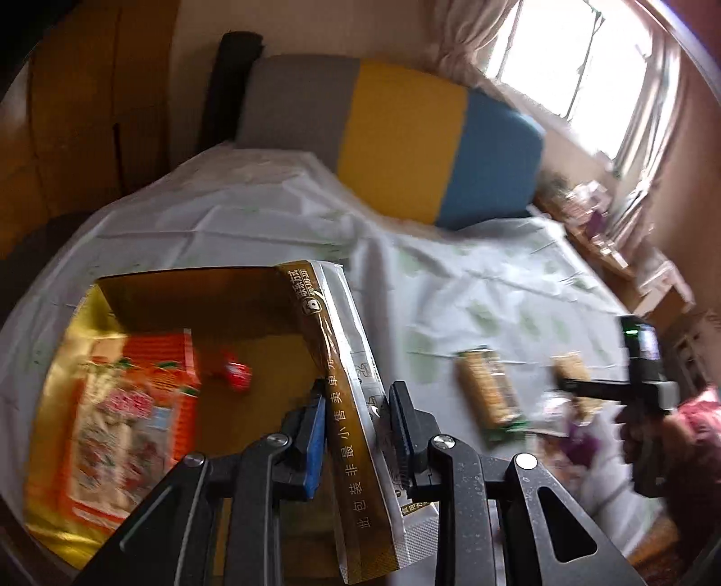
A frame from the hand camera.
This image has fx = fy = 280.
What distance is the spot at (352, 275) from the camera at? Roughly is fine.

about 13 inches

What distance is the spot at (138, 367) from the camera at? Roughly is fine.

about 8 inches

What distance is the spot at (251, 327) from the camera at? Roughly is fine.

about 11 inches

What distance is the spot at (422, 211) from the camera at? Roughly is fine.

about 36 inches

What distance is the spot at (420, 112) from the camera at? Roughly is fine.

about 28 inches

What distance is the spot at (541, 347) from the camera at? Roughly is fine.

about 14 inches

